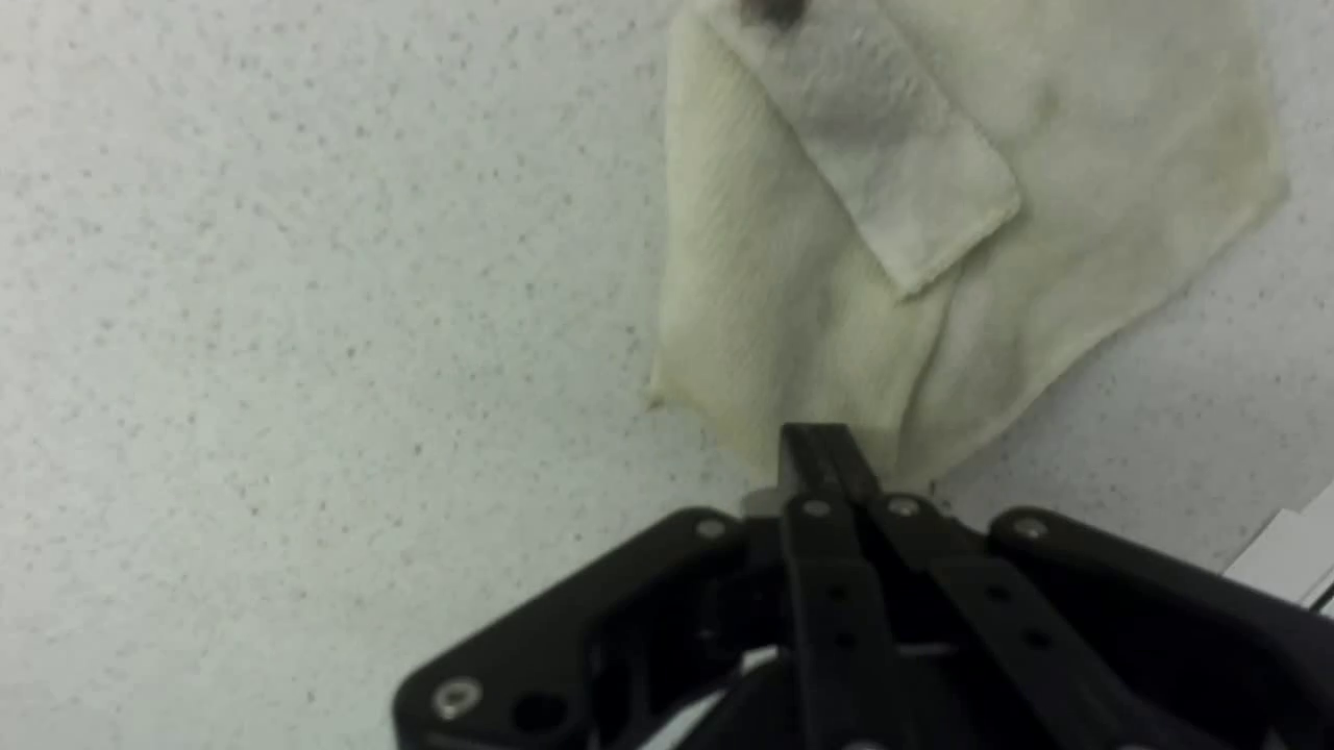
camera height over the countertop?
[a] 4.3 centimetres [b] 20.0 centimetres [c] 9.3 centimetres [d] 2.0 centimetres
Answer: b
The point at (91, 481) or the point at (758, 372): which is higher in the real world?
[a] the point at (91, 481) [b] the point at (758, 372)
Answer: b
